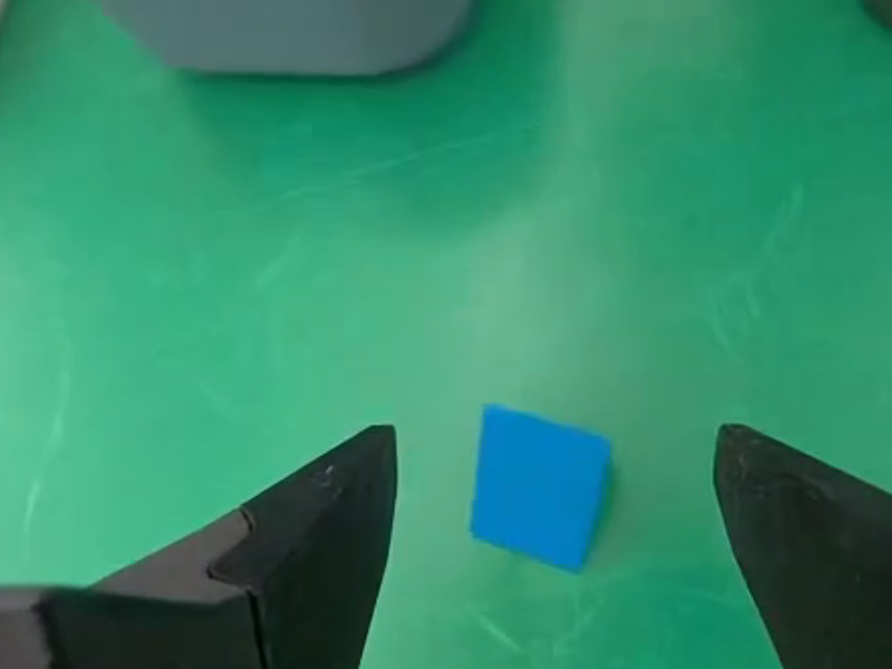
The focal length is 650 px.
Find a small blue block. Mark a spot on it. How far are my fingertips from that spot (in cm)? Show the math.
Where the fingertips would meet: at (554, 467), depth ≈ 11.0 cm
Small blue block: at (538, 488), depth ≈ 15.2 cm
Forward = object depth − fingertip depth = 15.2 − 11.0 = 4.2 cm
Right of the fingertips ≈ 0.0 cm
Down from the fingertips ≈ 1.3 cm
Total distance = √(forward² + right² + down²) = √(4.2² + 0.0² + 1.3²) = 4.4 cm
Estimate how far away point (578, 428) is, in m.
0.17
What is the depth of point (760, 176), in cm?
18.6
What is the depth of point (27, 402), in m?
0.20
